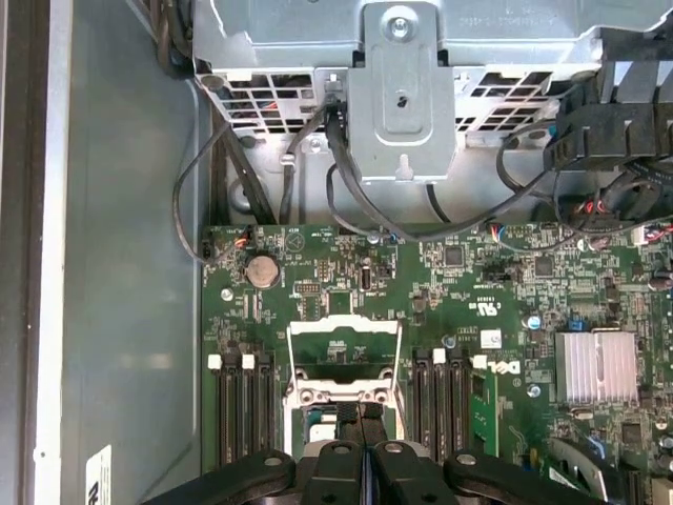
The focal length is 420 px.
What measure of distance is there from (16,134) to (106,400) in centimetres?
10.1

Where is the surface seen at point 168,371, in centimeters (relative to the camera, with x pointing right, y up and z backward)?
(-8.8, -6.1, -22.2)

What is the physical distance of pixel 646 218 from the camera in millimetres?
270

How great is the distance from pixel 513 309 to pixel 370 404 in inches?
6.16

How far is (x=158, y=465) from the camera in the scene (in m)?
0.206

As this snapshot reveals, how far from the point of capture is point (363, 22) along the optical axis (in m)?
0.195

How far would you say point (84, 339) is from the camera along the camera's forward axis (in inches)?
5.74

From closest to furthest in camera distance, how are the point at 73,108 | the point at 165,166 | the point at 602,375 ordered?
the point at 73,108 → the point at 165,166 → the point at 602,375

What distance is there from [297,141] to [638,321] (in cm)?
25.0

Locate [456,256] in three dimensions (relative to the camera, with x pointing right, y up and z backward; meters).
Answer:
(0.079, 0.001, -0.268)

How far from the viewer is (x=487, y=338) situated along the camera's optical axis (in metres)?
0.265

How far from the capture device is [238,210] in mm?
288

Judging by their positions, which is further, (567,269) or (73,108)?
(567,269)

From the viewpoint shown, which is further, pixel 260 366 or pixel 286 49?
pixel 260 366

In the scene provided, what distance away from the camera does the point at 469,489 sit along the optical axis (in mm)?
101

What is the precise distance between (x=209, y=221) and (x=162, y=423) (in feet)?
0.424

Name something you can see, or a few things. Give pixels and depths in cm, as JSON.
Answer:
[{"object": "cpu cover", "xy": [345, 320], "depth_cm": 24.6}]

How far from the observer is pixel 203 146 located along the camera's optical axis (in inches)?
9.83
